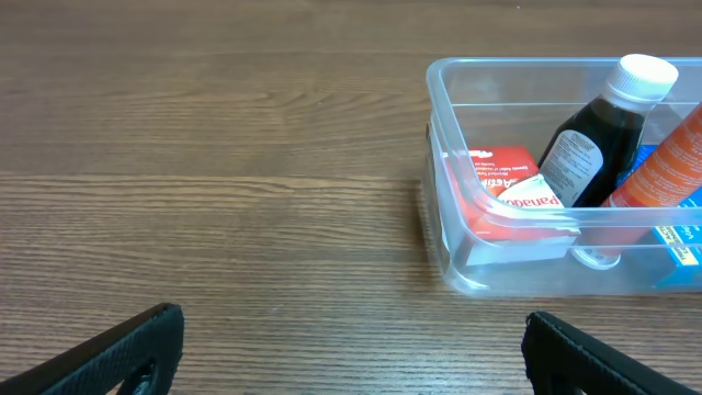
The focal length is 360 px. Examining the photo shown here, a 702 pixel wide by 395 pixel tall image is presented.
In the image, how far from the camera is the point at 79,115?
343 millimetres

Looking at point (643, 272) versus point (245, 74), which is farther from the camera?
point (245, 74)

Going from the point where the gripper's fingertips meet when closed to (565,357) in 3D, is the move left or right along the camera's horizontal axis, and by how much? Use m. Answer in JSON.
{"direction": "right", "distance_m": 0.047}

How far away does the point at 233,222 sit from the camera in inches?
10.42

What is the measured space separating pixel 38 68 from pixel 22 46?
0.065 metres

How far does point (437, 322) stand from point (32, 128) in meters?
0.393

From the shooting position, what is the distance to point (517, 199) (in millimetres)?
243

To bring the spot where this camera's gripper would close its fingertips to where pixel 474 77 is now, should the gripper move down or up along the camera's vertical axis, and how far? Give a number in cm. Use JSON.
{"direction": "up", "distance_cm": 11.6}

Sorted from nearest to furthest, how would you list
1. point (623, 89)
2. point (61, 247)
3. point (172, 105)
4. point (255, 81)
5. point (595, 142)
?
point (623, 89), point (595, 142), point (61, 247), point (172, 105), point (255, 81)

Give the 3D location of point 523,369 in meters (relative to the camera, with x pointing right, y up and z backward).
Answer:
(0.098, -0.098, -0.203)

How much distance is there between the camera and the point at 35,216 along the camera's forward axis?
0.263 m

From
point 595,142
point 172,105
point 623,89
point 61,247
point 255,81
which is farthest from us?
point 255,81

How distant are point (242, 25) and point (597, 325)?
1.641ft

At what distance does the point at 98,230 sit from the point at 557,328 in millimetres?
291

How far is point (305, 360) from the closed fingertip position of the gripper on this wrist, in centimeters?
12.5

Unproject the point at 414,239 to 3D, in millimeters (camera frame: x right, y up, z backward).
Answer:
(44, -30, -259)

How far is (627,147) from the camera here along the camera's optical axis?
221 mm

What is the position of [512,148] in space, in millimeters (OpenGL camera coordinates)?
(124, 39, -277)

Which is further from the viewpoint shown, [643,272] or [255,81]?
[255,81]

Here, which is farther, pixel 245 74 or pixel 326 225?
pixel 245 74

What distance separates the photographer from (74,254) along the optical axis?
0.244 meters

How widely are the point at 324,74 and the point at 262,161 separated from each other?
151 millimetres

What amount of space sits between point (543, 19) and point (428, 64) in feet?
0.772

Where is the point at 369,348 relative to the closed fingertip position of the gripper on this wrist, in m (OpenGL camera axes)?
(0.010, -0.054, -0.113)

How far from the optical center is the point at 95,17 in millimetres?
481

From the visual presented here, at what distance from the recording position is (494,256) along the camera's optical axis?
0.190m

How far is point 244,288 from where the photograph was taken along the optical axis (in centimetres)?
23.1
